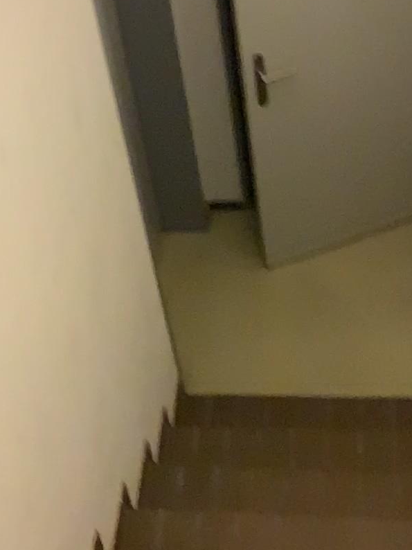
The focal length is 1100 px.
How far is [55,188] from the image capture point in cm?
245

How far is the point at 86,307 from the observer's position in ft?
8.79

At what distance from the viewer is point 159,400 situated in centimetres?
345

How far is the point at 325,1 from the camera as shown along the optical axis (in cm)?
383

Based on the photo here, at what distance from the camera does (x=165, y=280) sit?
15.4ft

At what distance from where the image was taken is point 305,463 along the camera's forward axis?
3568 mm

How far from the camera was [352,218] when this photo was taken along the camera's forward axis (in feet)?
15.1

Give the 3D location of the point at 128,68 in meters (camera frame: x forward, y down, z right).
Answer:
(4.17, -0.79, -0.29)

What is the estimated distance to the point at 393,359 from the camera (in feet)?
14.2

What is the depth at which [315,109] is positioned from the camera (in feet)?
13.6
